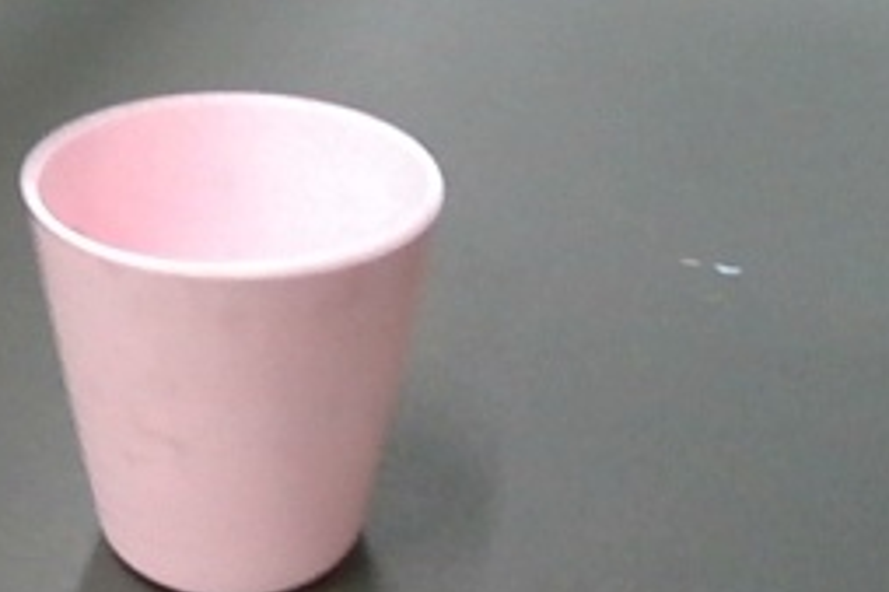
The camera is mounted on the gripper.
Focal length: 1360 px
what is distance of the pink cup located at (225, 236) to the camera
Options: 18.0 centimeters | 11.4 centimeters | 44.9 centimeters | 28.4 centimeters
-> 28.4 centimeters
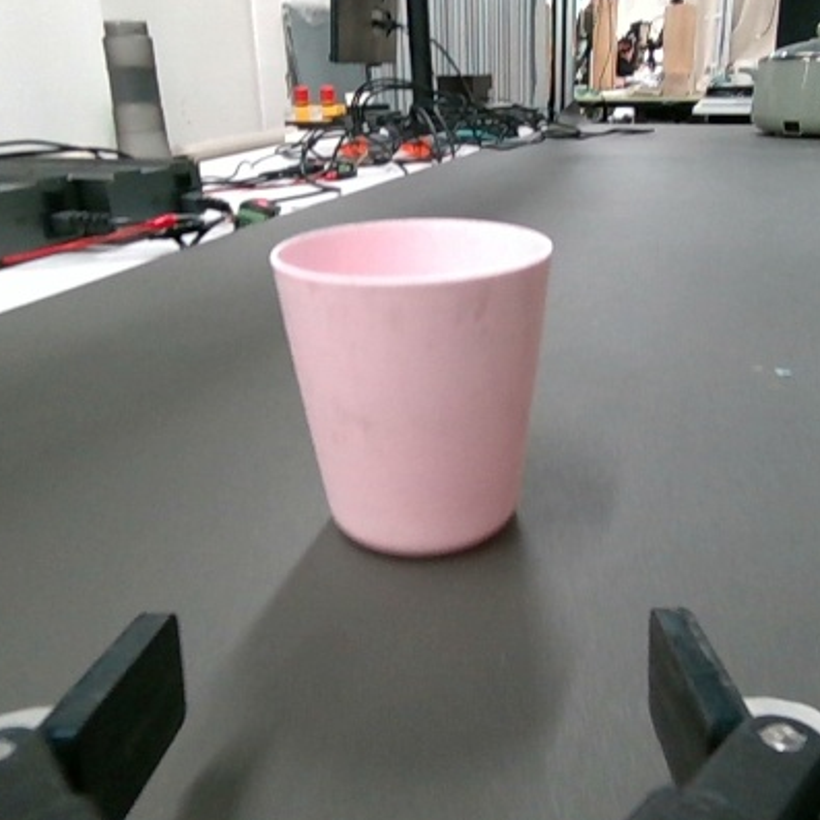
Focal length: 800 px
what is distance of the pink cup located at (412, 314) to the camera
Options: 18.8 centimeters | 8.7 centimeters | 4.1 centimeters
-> 18.8 centimeters
